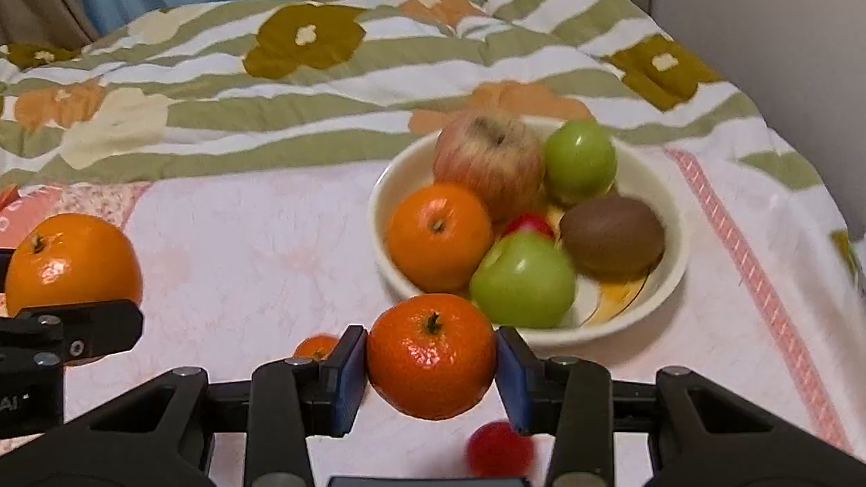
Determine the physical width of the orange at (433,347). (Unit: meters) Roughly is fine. 0.03 meters
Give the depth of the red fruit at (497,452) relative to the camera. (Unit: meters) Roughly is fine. 0.20 meters
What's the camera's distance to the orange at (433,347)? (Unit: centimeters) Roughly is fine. 12 centimeters
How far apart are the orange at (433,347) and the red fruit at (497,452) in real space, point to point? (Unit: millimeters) 112 millimeters
